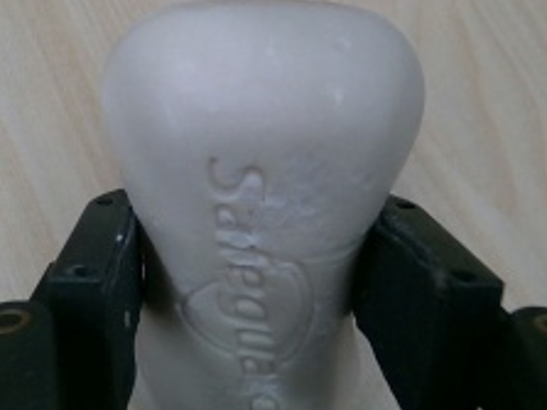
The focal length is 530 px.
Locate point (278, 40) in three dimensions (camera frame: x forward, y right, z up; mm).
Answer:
(71, 0, 22)

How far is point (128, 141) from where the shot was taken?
0.240 feet

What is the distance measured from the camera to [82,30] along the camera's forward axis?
15.9cm

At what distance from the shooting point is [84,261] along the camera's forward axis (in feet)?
0.233

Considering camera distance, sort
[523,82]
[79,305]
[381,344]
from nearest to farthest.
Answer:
[79,305], [381,344], [523,82]

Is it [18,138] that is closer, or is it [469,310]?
[469,310]

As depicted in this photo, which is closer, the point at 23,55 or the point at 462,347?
the point at 462,347

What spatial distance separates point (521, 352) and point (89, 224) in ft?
0.200

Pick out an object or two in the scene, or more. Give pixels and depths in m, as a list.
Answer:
- bar (263, 200): 0.070 m

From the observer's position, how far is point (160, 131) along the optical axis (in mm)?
69

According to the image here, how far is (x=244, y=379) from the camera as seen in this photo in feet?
0.272

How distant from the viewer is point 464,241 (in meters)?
0.176

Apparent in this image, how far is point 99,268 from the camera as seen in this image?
0.069 metres

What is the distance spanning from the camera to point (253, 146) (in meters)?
0.068

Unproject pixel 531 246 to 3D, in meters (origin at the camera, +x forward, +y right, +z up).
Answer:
(0.180, 0.079, -0.013)

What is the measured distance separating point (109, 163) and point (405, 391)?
10.8 centimetres

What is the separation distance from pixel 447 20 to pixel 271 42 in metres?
0.137

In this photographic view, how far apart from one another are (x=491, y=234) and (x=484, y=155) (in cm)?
2.5
